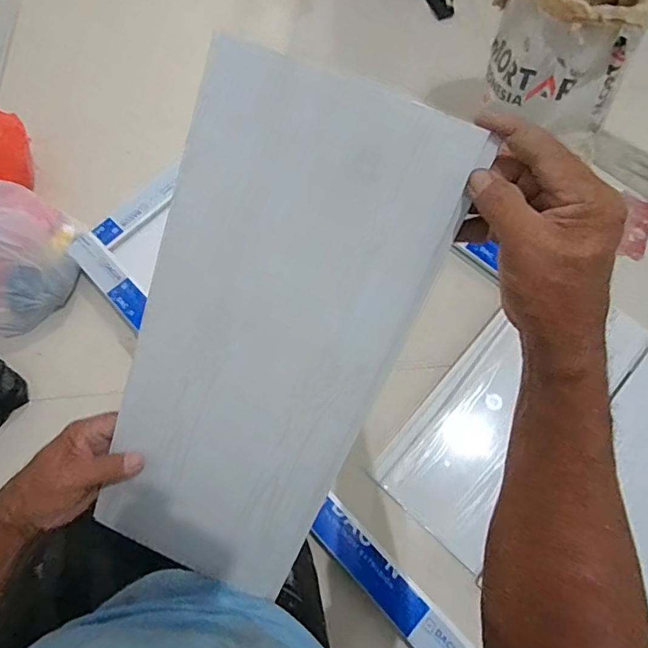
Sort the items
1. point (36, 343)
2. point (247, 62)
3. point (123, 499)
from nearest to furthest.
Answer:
point (247, 62)
point (123, 499)
point (36, 343)

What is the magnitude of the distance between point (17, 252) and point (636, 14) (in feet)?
3.468

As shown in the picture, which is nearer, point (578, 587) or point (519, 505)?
point (578, 587)

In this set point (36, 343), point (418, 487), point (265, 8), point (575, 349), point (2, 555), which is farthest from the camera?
point (265, 8)

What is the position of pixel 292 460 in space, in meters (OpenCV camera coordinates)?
(-0.030, 0.124, 0.451)

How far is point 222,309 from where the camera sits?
42.1 centimetres

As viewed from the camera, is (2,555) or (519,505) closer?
(519,505)

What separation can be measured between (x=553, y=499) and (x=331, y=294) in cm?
20.9

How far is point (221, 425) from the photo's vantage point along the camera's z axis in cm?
45.1

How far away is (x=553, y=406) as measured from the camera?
322 mm

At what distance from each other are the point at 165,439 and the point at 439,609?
50.1 centimetres

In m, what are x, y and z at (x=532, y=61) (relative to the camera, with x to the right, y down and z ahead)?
(0.312, -0.395, 0.719)

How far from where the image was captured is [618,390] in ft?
2.715

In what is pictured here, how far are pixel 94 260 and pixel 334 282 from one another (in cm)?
67.4

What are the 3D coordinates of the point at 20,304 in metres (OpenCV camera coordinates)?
(-0.564, -0.037, 0.861)

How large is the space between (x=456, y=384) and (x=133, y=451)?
55.5cm

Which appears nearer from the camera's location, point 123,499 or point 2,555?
point 2,555

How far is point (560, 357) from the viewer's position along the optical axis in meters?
0.310

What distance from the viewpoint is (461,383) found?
842 millimetres

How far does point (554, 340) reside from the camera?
30.9 cm

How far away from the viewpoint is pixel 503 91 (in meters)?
0.786

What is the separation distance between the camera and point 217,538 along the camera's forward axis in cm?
50.0
